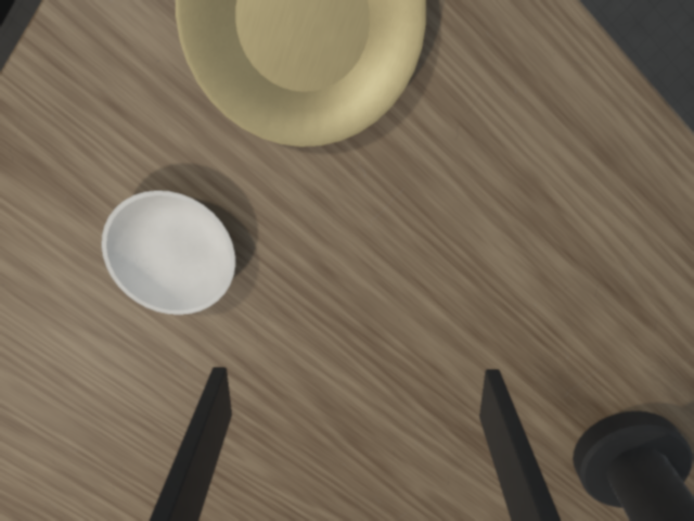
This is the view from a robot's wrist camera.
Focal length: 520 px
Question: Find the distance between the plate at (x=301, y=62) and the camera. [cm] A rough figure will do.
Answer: 33 centimeters.

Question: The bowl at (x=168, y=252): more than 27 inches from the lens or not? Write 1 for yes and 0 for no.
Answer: 0

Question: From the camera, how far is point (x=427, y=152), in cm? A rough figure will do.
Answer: 35 centimeters.

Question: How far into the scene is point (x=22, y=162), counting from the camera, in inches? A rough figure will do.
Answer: 14 inches.

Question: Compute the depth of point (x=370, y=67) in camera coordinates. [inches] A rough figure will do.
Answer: 13 inches.

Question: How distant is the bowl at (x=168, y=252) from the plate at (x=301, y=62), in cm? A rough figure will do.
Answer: 17 centimeters.

